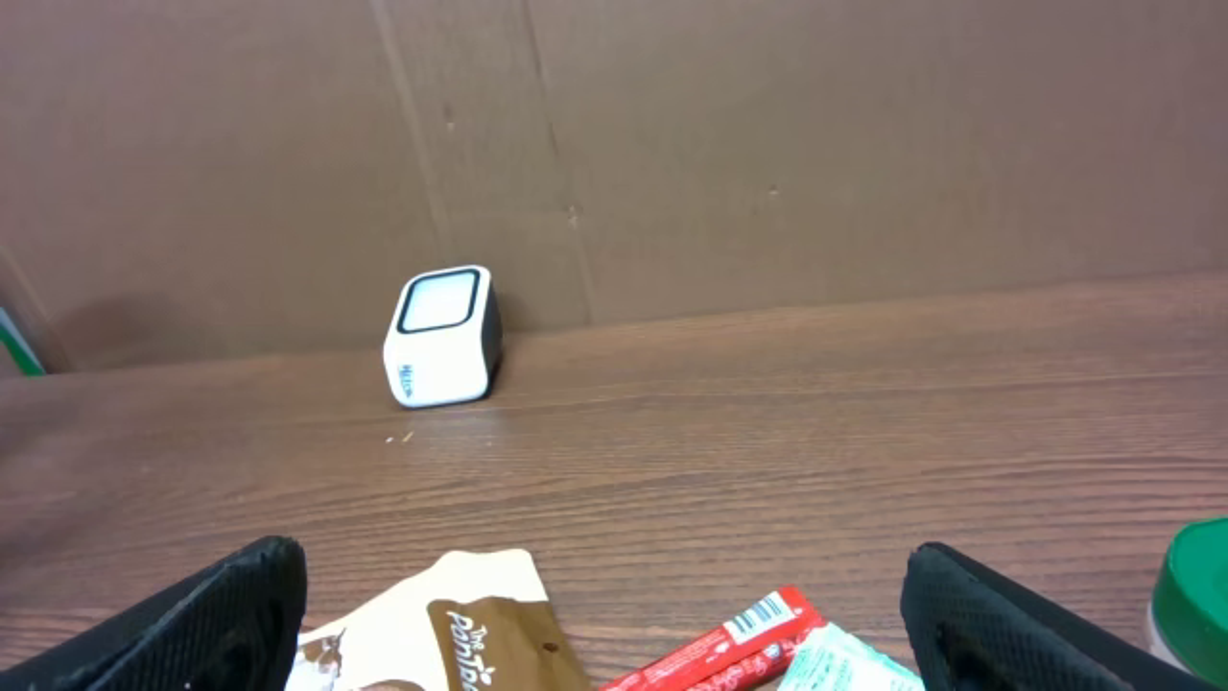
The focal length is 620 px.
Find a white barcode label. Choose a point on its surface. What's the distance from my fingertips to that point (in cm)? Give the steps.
Where the fingertips would meet: pixel (607, 571), depth ~ 9.5 cm
White barcode label: pixel (770, 613), depth ~ 29.0 cm
Ahead = object depth - fingertip depth = 29.0 - 9.5 = 19.5 cm
Right of the fingertips ~ 7.6 cm
Down from the fingertips ~ 9.2 cm
Straight-line distance = sqrt(ahead**2 + right**2 + down**2) = sqrt(19.5**2 + 7.6**2 + 9.2**2) = 22.9 cm
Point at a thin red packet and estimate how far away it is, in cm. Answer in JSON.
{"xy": [739, 653], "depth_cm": 27.4}
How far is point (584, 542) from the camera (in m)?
0.370
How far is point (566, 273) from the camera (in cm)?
64.8
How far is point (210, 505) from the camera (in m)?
0.478
